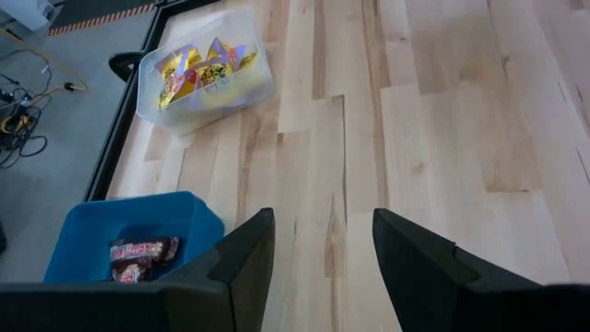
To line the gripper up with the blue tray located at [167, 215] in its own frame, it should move 7 inches left and 5 inches down.
